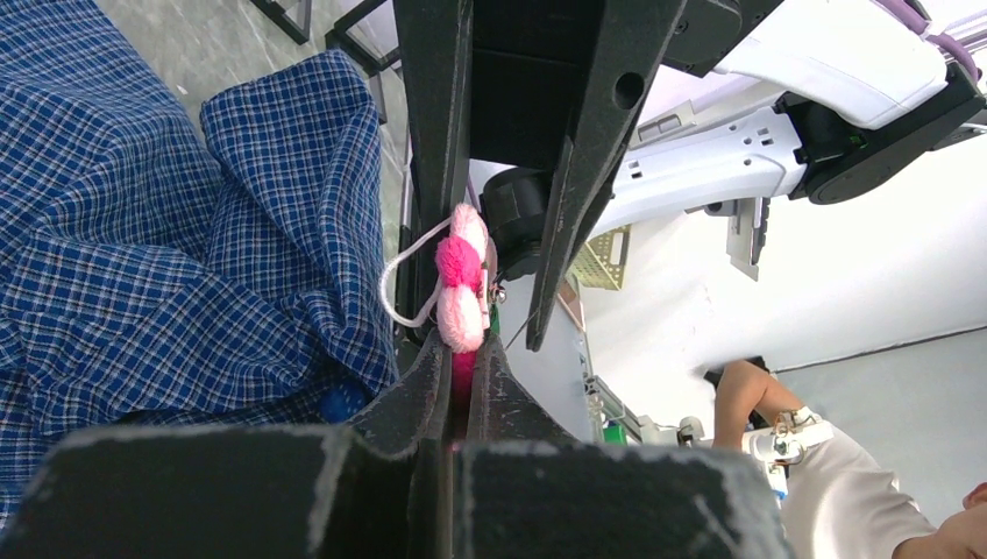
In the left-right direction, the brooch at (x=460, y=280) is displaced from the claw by 0.2 centimetres to the left.
